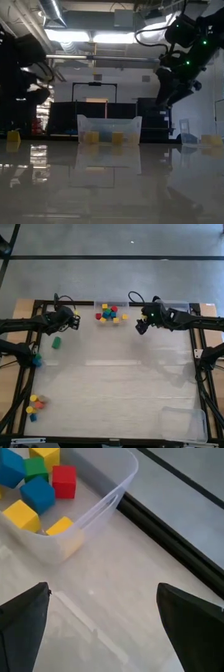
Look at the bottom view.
> Could you check if pixel [35, 589] is closer to the camera than 0.2 m?
Yes.
> Could you check if pixel [10, 471] is closer to the camera than 0.3 m?
Yes.
> Could you check if pixel [50, 552] is closer to the camera than 0.12 m?
No.
> Could you check if pixel [176, 509] is closer to the camera than 0.7 m?
No.
> Could you check if pixel [0, 509] is closer to the camera than 0.5 m?
Yes.
> Could you check if pixel [35, 509] is closer to the camera than 0.38 m?
Yes.
> Find the depth of pixel [205, 614]. (Unit: m) Reply in plain English.
Roughly 0.076 m from the viewpoint.
> If you stretched a string from pixel [35, 509] straight to pixel [10, 471], how long would it be? (Unit: m) Reply in plain English.
~0.051 m
